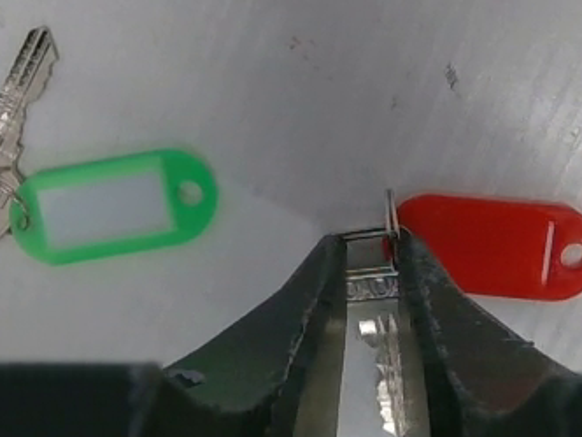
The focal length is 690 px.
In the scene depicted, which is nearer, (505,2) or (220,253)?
(505,2)

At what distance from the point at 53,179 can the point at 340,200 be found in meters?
0.067

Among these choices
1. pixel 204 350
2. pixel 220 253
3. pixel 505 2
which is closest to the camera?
pixel 204 350

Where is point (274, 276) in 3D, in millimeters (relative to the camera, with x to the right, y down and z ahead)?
(-3, 13, 163)

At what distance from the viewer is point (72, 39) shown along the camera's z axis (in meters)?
0.157

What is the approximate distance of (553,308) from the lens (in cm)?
15.3

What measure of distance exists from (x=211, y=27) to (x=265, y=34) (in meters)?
0.012

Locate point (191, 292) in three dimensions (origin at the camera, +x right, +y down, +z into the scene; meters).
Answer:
(-0.023, 0.017, 0.167)

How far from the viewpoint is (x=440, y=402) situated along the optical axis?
0.216 feet

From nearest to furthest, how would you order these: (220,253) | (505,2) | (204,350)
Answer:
(204,350) → (505,2) → (220,253)

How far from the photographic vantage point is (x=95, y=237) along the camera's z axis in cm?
16.8

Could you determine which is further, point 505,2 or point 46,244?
point 46,244

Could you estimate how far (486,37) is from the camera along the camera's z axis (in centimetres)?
14.0

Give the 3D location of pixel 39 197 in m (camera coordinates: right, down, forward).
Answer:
(-0.058, -0.005, 0.167)

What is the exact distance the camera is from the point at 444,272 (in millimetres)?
117

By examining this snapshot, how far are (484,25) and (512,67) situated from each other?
0.43 inches

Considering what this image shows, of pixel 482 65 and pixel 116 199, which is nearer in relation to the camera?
pixel 482 65

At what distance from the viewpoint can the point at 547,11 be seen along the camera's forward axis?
0.137 meters

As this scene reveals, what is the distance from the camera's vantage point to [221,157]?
158mm

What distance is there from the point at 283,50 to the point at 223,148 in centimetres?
2.6

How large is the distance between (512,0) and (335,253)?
0.065 m

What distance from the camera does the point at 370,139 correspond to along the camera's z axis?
150 mm

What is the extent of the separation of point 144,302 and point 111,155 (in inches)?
1.41
